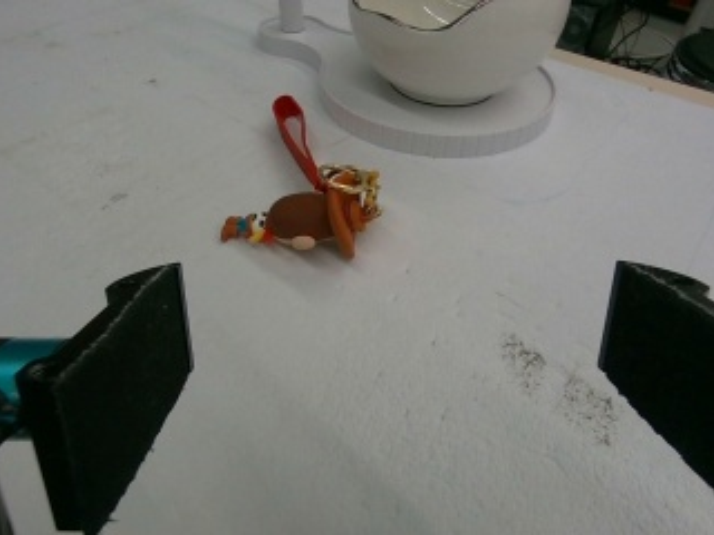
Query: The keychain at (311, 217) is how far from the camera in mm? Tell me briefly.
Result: That's 227mm.
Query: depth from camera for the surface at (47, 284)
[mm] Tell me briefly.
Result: Looks like 218mm.
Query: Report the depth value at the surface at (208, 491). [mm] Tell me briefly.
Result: I'd say 157mm.
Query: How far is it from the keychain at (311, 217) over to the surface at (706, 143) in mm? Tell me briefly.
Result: Close to 271mm.
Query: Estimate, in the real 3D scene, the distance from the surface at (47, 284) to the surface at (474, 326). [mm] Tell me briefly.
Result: Straight line: 193mm.
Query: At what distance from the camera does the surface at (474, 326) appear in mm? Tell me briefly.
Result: Roughly 209mm.
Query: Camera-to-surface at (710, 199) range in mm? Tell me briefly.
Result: It's 278mm away.
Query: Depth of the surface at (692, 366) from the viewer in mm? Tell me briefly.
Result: Depth: 78mm.
